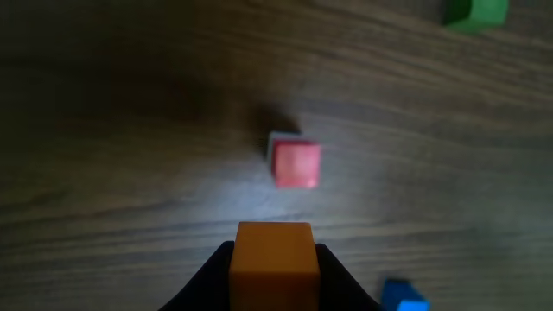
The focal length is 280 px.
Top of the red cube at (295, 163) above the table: 58 mm
